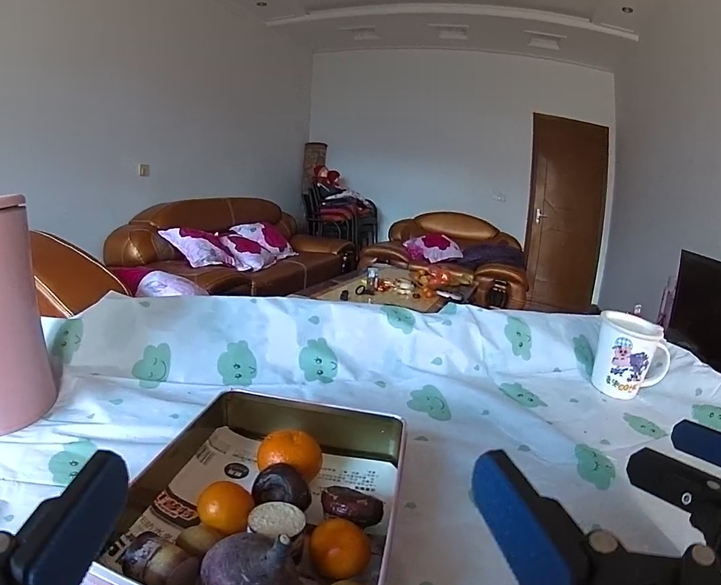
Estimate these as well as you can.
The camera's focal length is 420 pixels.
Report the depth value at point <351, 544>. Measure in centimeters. It's about 19.3 centimeters away.
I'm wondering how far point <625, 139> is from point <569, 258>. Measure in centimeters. My estimate is 146.5 centimeters.
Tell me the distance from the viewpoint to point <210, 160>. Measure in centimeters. Around 326.9 centimeters.
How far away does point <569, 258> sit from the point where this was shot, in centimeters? Approximately 412.3 centimeters.
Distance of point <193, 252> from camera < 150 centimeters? No.
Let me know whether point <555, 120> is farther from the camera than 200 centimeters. Yes.
